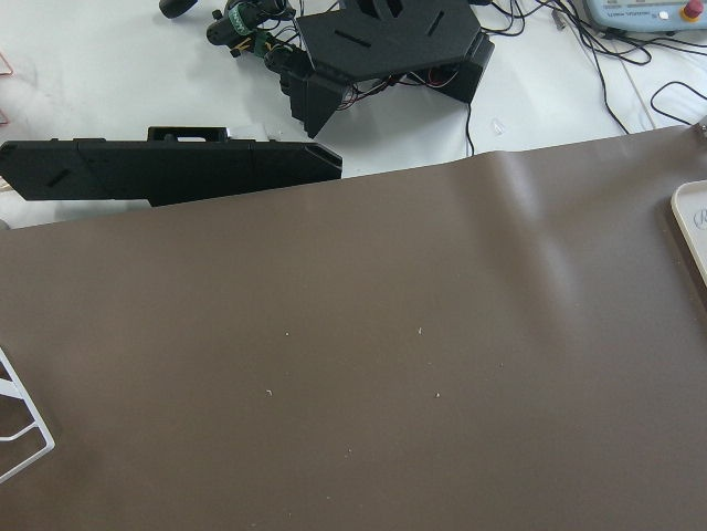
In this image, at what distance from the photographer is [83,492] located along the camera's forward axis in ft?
1.584

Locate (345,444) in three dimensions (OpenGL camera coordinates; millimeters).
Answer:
(-9, -178, -522)

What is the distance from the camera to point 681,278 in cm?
62.9

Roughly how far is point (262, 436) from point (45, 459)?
0.205 meters

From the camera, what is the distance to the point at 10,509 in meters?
0.472

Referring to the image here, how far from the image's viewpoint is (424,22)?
70.0 cm

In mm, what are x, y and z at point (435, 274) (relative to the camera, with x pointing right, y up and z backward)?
(95, -7, -597)

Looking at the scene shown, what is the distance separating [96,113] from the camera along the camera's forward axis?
74.4cm

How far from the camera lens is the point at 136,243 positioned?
1.880ft

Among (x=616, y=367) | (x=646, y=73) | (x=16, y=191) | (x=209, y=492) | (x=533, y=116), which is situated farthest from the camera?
(x=646, y=73)

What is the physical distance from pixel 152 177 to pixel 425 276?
1.130ft

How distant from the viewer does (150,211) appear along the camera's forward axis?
588 mm

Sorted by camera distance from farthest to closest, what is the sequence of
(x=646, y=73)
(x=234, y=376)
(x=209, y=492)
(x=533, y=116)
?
(x=646, y=73), (x=533, y=116), (x=234, y=376), (x=209, y=492)

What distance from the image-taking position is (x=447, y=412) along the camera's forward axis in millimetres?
544

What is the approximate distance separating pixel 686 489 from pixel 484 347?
10.05 inches

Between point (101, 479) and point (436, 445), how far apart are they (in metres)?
0.330

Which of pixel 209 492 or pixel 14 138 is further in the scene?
pixel 14 138

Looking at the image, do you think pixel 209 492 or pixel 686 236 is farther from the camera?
pixel 686 236

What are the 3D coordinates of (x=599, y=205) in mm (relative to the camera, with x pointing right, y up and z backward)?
(311, 80, -653)

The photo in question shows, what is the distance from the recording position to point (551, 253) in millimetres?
622

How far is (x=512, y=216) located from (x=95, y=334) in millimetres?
492

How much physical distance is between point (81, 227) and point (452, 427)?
1.512 feet

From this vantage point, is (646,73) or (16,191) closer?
(16,191)
